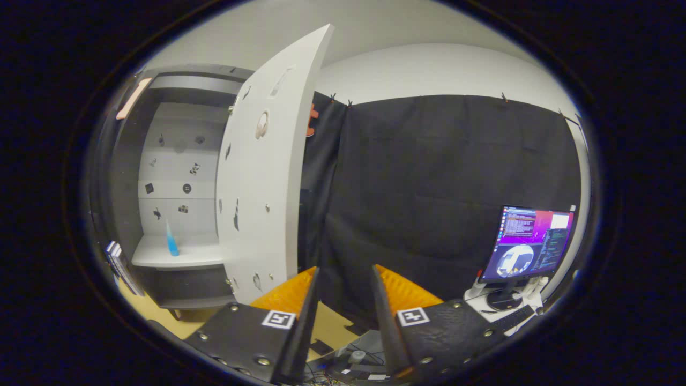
<question>Checking: how far is point <418, 100> from my camera right now? Tell me briefly.</question>
<answer>The camera depth at point <418, 100> is 809 mm.</answer>
<question>How much farther off is point <411, 123> than point <209, 126>? Answer in a sentence.</question>
<answer>The difference in camera distance, point <411, 123> minus point <209, 126>, is 342 mm.</answer>
<question>I need to know which of point <467, 217> and point <363, 244> is farther from the camera. Answer in a sentence.</question>
<answer>Between point <467, 217> and point <363, 244>, the greater distance from the camera belongs to point <363, 244>.</answer>
<question>From where this photo was taken, how far away is point <315, 253>? Tell me briefly.</question>
<answer>The picture puts point <315, 253> at a depth of 1337 mm.</answer>
<question>What is the true 3D distance from point <428, 235> to point <315, 253>? Tell me briefly.</question>
<answer>Point <428, 235> and point <315, 253> are 905 mm apart.</answer>
